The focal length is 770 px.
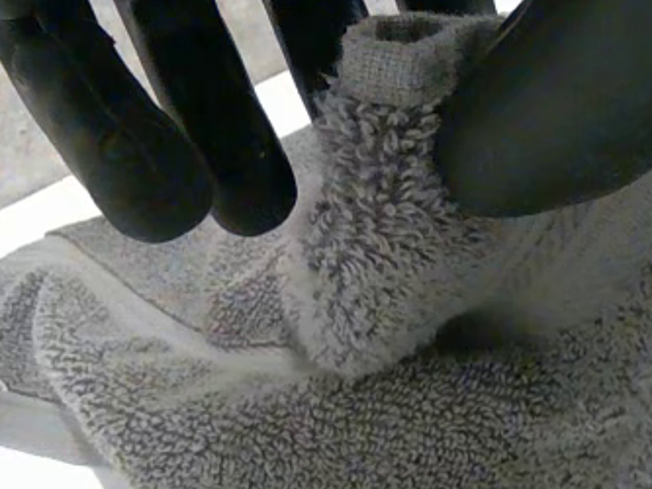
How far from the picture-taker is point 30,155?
0.672m

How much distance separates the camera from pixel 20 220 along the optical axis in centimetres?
63.2

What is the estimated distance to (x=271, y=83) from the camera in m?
0.730

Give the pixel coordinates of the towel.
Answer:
(592, 435)

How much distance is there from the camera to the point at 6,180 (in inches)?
26.30
